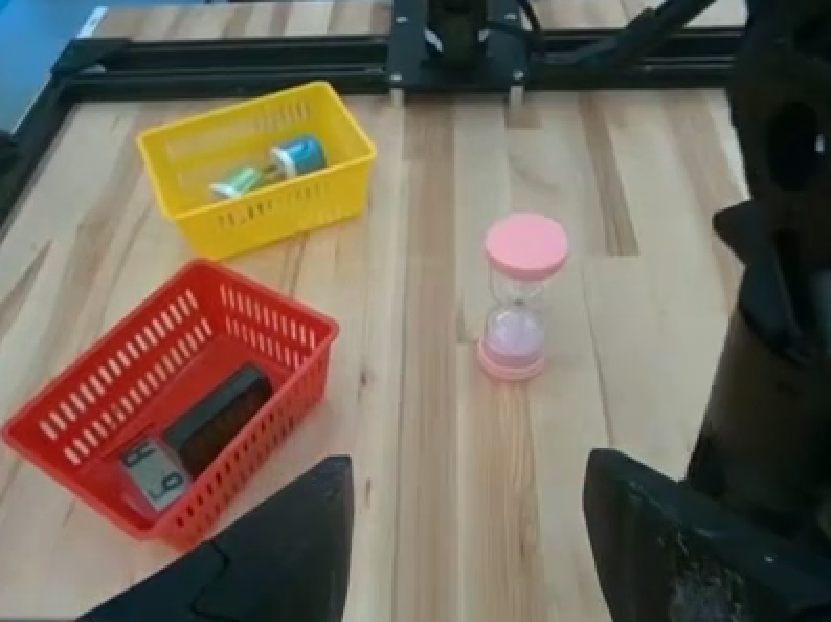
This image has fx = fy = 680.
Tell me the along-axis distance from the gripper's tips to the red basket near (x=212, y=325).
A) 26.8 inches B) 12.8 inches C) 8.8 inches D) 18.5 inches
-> B)
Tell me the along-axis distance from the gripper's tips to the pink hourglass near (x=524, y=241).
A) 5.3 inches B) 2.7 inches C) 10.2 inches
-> C)
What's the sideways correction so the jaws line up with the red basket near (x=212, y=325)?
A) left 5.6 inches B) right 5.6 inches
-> A)
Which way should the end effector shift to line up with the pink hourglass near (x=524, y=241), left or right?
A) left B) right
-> B)
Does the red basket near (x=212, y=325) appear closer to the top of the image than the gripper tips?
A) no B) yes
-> B)
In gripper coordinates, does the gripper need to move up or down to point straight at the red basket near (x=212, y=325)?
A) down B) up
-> A)
